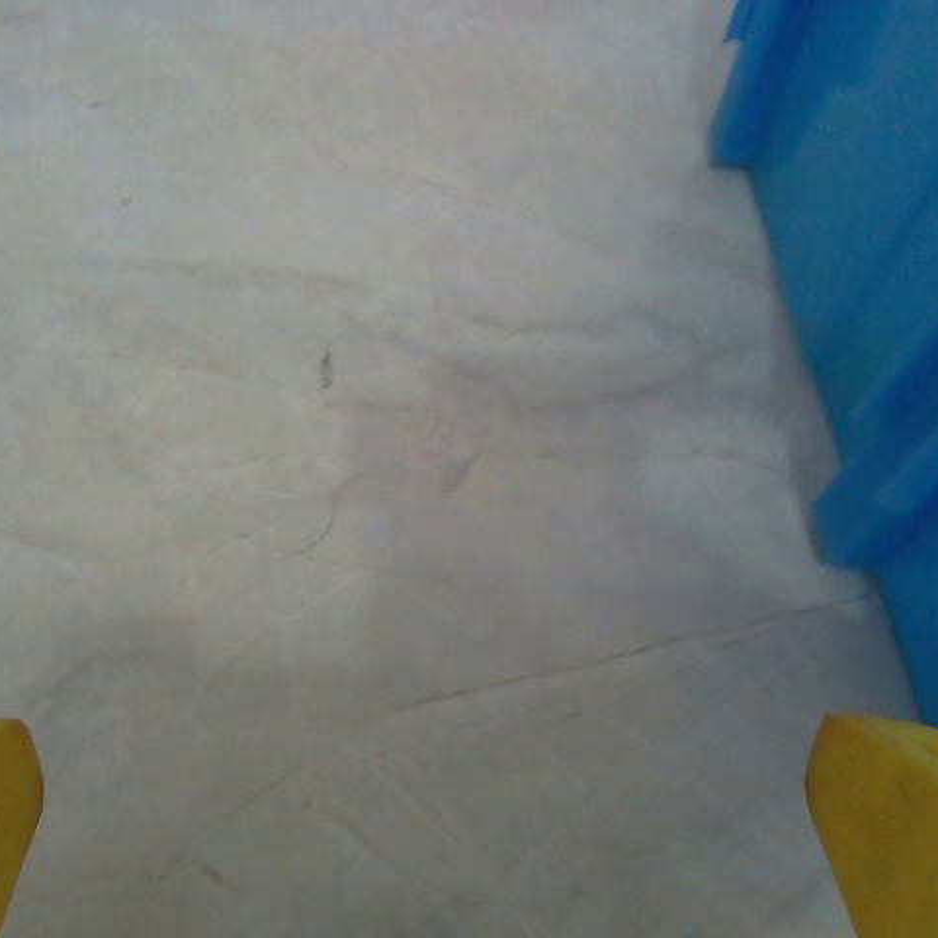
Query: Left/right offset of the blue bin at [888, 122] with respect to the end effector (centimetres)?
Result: right 9.6 centimeters
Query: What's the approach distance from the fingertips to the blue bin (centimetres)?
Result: 10.1 centimeters
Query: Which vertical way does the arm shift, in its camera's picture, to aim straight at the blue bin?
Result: up
